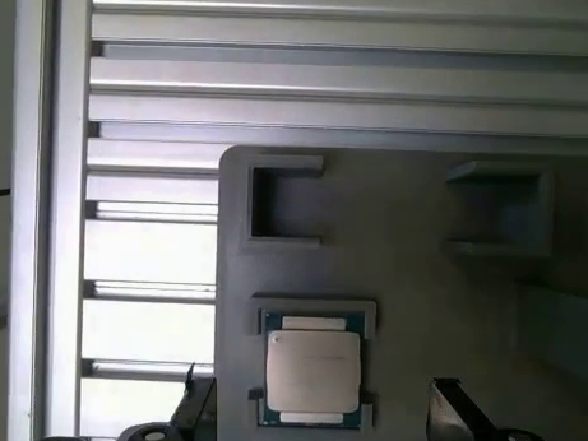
The distance between the lens and pixel (143, 351) is 0.247 m.
The actual distance between the cpu at (311, 374) and the fixture plate at (411, 272) is close to 0.067 m.
In this image, the depth of the fixture plate at (411, 272) is roughly 0.240 m.
From where the picture was taken, the cpu at (311, 374) is about 0.225 m away.
